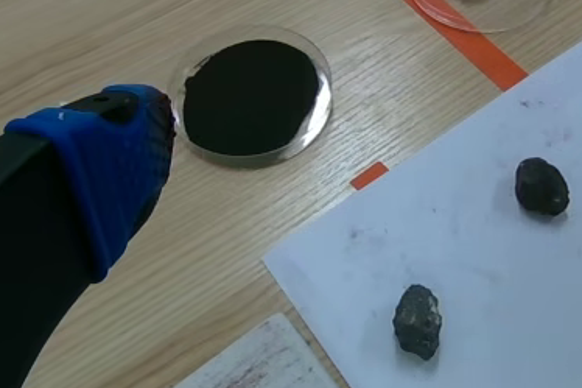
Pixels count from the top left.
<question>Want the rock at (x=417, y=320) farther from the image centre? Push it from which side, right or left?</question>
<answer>Left.</answer>
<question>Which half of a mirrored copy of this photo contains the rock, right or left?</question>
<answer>Left.</answer>
